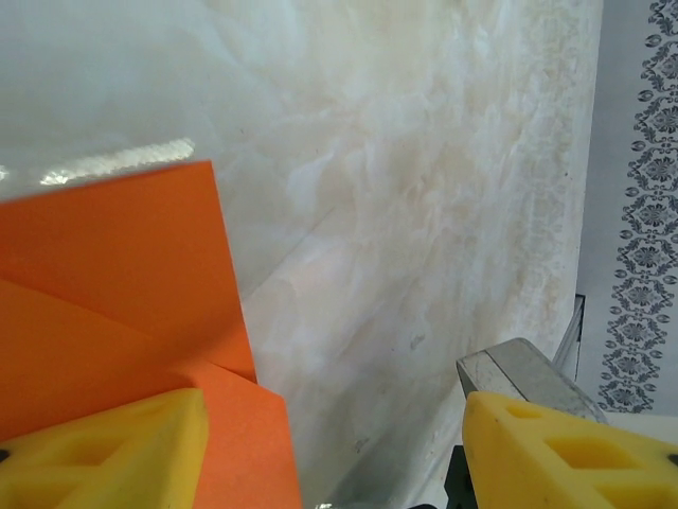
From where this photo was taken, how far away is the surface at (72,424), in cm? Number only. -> 7.3
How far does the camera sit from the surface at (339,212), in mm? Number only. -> 134
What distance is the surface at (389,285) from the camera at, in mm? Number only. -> 165
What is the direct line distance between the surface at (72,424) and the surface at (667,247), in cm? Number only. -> 68.2
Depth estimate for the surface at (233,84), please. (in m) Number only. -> 0.096
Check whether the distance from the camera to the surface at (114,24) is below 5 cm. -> no
